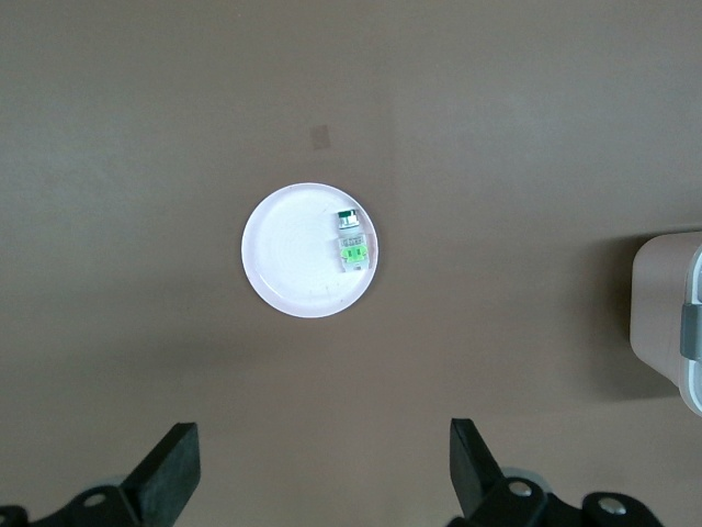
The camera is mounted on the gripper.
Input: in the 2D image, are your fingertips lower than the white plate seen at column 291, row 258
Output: Yes
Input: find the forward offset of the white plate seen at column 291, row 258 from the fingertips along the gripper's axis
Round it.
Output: 0.43 meters
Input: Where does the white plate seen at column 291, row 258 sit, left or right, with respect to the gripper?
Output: Left
